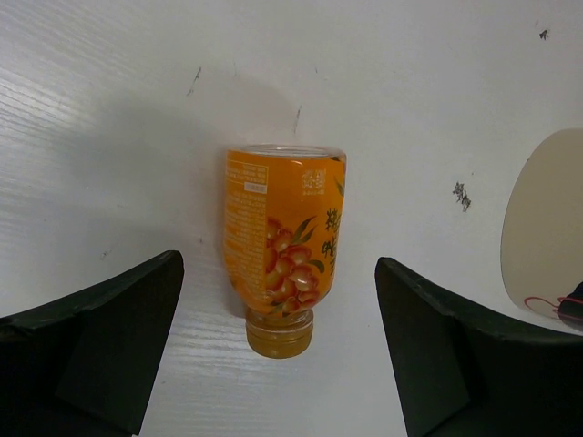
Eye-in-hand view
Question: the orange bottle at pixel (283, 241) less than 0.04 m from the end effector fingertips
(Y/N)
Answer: Y

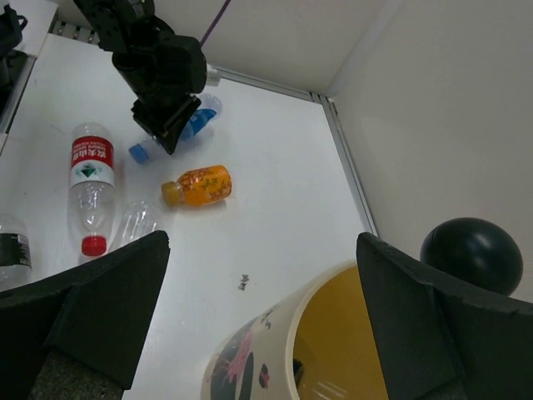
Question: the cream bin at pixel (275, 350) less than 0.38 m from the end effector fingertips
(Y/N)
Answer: Y

